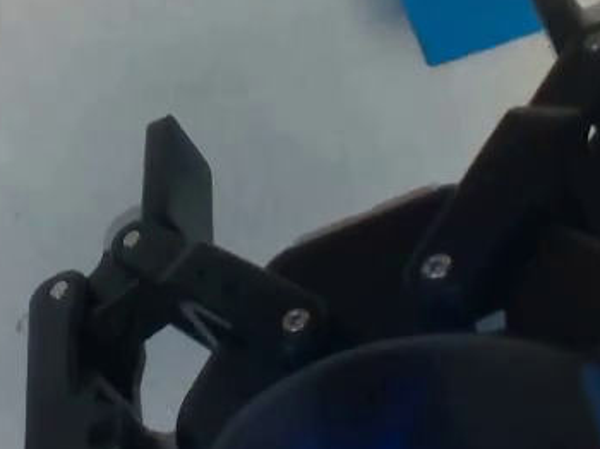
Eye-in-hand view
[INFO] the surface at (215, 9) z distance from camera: 0.408 m
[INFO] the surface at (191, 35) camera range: 0.415 m
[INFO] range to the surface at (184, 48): 0.419 m
